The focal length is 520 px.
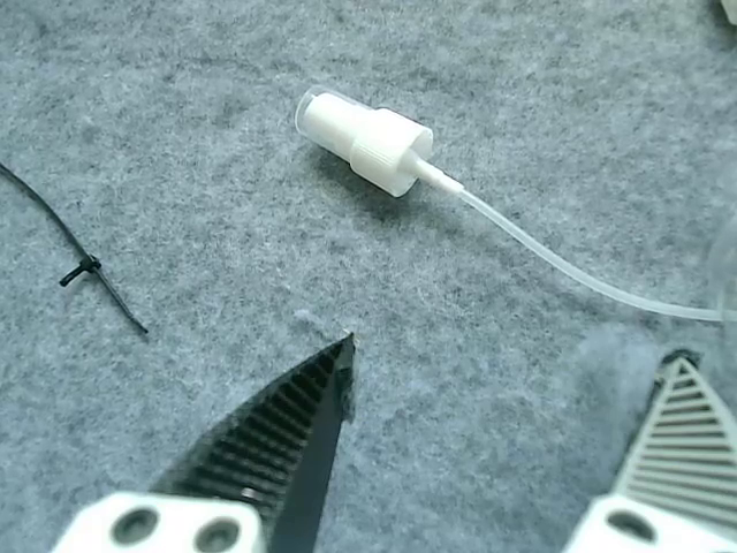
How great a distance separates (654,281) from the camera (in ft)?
0.484

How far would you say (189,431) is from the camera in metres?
0.158

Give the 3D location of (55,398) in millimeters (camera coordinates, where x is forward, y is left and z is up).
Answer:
(168, 100, -40)

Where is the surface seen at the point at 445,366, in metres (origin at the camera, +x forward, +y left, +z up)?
(0.151, -0.022, -0.027)

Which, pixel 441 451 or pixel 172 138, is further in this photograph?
pixel 172 138

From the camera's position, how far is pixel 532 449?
141 mm

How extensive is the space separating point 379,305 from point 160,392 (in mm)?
73

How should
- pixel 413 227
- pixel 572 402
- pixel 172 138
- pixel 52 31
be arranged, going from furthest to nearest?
pixel 52 31
pixel 172 138
pixel 413 227
pixel 572 402

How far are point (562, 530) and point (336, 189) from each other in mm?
118

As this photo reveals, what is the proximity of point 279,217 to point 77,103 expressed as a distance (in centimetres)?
9.7

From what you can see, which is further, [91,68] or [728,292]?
[91,68]

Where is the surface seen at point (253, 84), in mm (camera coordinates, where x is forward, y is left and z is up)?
(188, 41, 69)

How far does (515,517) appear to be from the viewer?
5.42 inches

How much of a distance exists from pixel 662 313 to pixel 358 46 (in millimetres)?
131

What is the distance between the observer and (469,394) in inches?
5.82

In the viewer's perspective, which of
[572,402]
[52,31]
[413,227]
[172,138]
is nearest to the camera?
[572,402]

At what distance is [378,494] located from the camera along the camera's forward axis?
14.5 cm

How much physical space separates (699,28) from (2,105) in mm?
254

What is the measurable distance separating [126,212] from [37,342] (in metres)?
0.052

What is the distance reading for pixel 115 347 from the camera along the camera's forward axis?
0.555 feet

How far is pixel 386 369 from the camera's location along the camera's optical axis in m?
0.153

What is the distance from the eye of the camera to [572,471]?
138 millimetres

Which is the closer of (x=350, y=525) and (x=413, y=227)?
(x=350, y=525)
